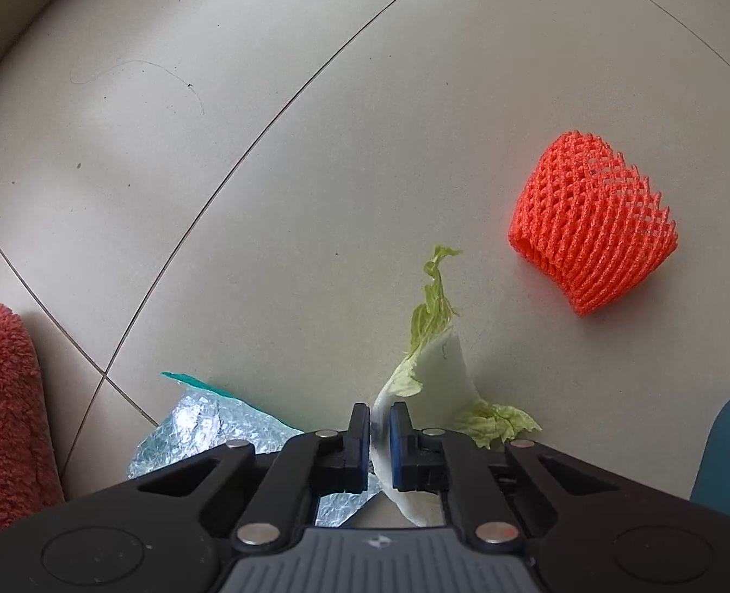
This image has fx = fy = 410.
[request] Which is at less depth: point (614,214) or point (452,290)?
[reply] point (614,214)
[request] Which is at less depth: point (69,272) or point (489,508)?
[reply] point (489,508)
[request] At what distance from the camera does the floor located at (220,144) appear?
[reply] 0.26 m
